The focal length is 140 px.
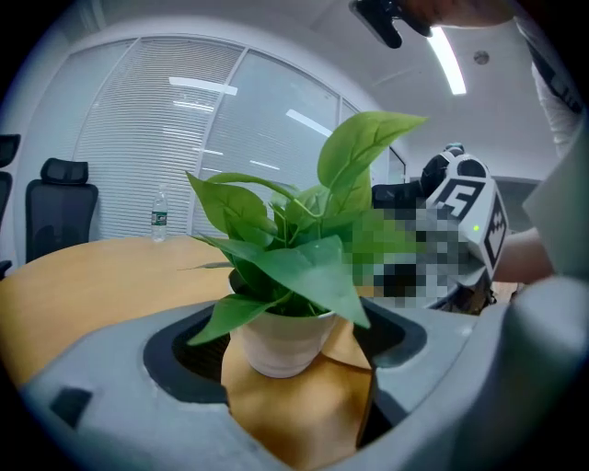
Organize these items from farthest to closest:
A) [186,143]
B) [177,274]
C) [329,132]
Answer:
[329,132] > [186,143] > [177,274]

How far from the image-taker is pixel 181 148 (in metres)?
0.639

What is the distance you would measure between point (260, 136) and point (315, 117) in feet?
1.964

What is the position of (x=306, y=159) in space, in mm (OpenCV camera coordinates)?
(90, -617, 1083)

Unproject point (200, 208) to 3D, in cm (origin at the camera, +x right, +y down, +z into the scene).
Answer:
(-59.6, -15.5, 76.6)

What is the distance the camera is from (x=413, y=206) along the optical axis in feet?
1.998

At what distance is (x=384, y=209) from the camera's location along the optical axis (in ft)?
2.514

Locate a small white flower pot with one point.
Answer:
(281,345)

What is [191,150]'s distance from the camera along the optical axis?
0.675 meters

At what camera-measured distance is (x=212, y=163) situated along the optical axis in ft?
2.480

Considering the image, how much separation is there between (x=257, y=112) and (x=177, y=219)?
0.932 metres

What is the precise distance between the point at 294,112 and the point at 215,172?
82.9 cm

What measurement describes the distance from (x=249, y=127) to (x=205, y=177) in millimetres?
471

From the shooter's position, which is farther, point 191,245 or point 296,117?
point 296,117

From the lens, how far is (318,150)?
3.717 ft

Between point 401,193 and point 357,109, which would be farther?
point 357,109

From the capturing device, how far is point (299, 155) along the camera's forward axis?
1.046 meters

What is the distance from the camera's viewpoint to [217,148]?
75.3 centimetres
